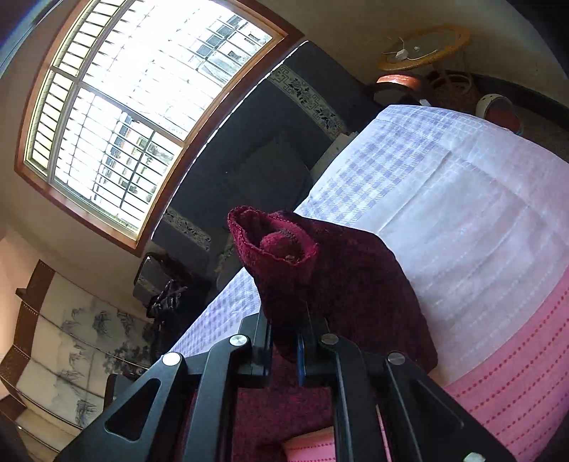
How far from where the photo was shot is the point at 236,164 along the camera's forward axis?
1.036 m

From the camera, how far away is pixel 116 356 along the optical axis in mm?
1414

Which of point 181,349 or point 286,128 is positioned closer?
point 181,349

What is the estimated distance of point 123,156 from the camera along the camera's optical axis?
1250 mm

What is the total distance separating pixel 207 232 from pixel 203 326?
0.854 metres

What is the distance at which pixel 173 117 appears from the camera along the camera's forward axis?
115.1 cm

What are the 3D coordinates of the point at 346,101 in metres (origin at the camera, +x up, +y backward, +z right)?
(0.674, -0.868, 0.302)

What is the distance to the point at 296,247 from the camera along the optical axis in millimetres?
99

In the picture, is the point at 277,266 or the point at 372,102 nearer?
the point at 277,266

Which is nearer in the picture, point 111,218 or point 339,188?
point 339,188

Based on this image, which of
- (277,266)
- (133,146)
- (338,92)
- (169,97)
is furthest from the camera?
(133,146)

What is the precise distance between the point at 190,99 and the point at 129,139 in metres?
0.546

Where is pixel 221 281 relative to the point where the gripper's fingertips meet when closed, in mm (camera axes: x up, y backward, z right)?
(-194, -1068, -356)

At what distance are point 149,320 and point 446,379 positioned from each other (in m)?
2.435

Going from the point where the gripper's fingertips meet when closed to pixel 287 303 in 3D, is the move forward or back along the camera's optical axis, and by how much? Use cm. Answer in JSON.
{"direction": "back", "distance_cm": 3.7}

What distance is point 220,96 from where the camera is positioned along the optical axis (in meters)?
1.053

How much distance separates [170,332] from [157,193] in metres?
0.967

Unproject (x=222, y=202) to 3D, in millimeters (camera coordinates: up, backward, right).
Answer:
(217, -1161, -336)

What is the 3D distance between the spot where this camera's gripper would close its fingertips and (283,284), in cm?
4.4

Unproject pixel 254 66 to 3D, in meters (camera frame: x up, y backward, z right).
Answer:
(0.937, -0.890, -0.159)

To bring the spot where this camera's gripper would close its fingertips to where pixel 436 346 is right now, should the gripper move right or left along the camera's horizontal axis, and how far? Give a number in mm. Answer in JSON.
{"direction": "right", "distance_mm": 134}

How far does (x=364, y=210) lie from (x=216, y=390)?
0.289 metres

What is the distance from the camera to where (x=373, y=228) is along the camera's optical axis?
0.874 feet

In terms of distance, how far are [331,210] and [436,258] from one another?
200 mm

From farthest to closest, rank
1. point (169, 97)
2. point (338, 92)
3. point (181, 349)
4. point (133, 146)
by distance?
point (133, 146) → point (169, 97) → point (338, 92) → point (181, 349)

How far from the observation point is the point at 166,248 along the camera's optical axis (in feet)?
4.406

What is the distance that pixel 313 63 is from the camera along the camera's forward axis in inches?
30.40
